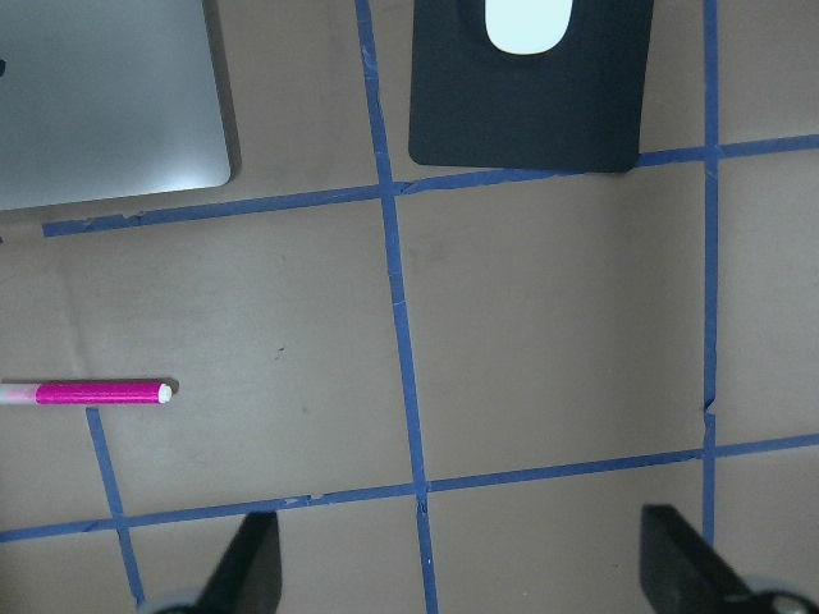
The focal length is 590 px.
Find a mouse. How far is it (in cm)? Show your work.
Location: (529, 22)
Edges: (485, 27), (567, 27)
Apparent span = 567 - 485 = 82 px
True span ≈ 5.6 cm
Depth = focal length × true span / apparent span = 590 × 5.6 / 82 = 40.3 cm
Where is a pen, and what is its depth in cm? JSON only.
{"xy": [88, 393], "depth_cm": 44.5}
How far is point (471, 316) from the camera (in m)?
0.454
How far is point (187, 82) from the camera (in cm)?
40.1
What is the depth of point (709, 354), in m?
0.468
